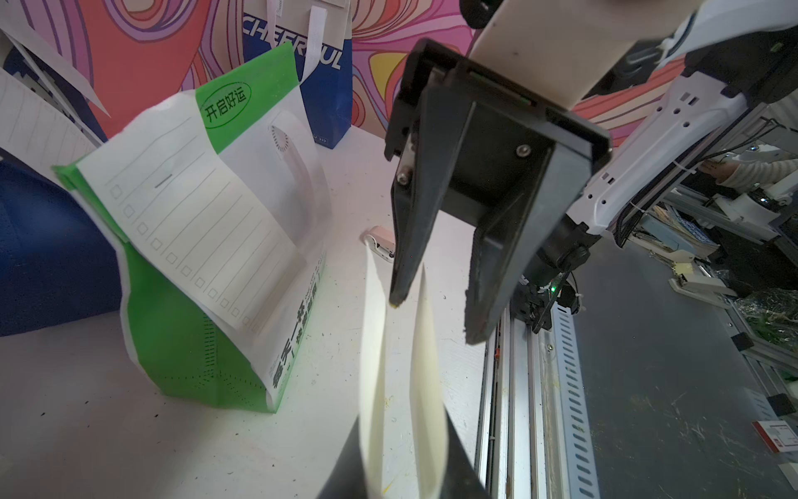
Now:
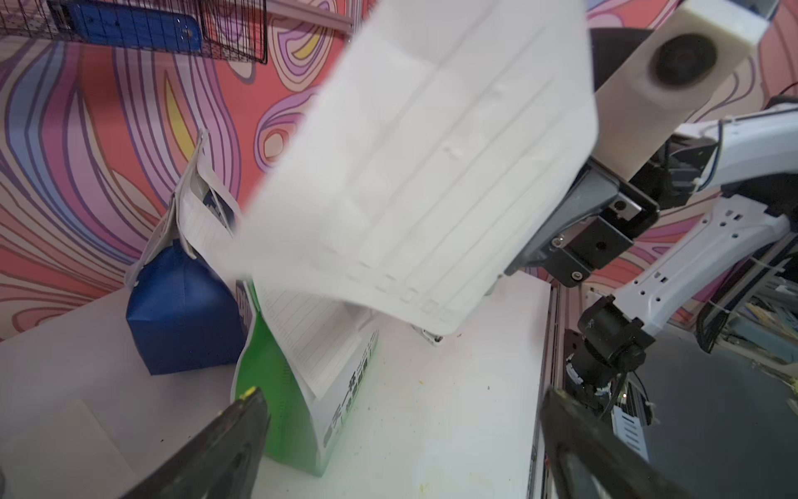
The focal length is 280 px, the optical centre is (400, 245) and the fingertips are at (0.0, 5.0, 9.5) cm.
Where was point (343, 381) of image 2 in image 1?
[290, 312]
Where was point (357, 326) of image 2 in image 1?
[300, 250]
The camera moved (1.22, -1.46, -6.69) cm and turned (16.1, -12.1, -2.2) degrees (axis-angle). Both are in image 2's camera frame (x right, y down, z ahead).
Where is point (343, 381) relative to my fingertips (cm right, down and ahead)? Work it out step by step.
In image 1: (290, 312)
Lens distortion: small, but non-square pixels can throw off triangulation
Depth by eye ≈ 30.8 cm
Right of the camera ≈ -6.3 cm
Down from the camera ≈ 14.0 cm
Offset = (right, down, depth) − fingertips = (-6.3, 14.0, 30.8) − (0.0, 5.0, 9.5) = (-6.3, 9.0, 21.3) cm
Between the fingers? no
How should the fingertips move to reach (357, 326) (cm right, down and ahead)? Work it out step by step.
In image 1: (300, 250)
Lens distortion: small
With the camera's turn undone = (300, 250) rotated by (-16.1, 12.1, 2.2) degrees = (359, 326)
Parallax in x = 359 − 357 = 2 px, too small to triangulate
Depth by eye ≈ 31.1 cm
Right of the camera ≈ -4.8 cm
Down from the camera ≈ 8.5 cm
Offset = (right, down, depth) − fingertips = (-4.8, 8.5, 31.1) − (0.0, 5.0, 9.5) = (-4.8, 3.5, 21.6) cm
Between the fingers? no
